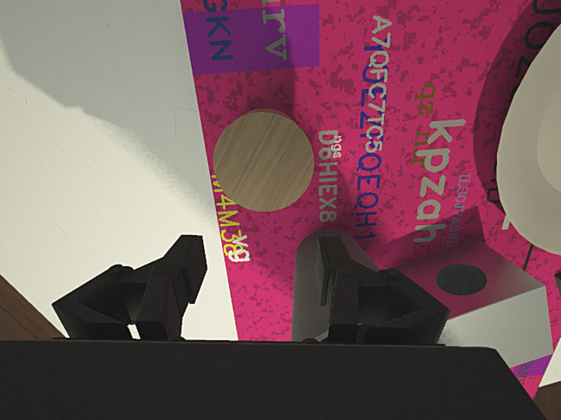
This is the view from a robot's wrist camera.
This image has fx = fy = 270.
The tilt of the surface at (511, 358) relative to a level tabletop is 0 degrees.
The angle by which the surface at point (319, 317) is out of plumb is 6 degrees.
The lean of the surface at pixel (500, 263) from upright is 0 degrees.
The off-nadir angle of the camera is 23 degrees.
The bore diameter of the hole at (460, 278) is 3.1 cm.
